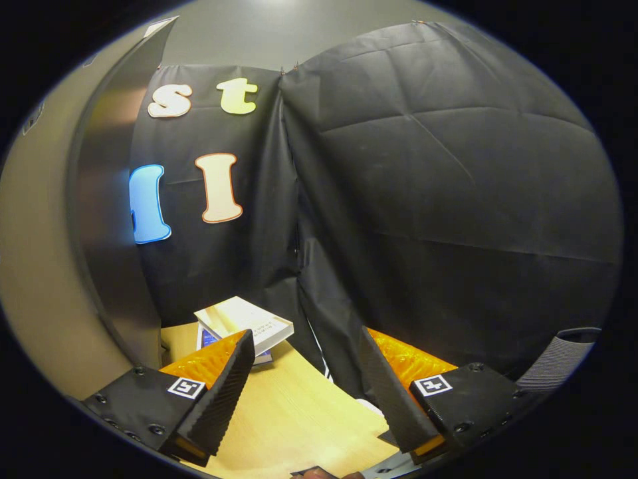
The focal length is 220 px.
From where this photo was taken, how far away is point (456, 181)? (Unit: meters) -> Somewhere near 0.393 m.
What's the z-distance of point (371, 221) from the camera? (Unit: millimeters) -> Point (371, 221) sits about 591 mm away.
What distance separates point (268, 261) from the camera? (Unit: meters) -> I'd say 0.821 m.
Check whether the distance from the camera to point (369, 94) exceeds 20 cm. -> Yep.
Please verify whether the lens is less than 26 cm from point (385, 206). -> Nope.
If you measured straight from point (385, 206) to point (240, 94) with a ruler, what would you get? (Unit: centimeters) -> Best guess: 85.5 cm.
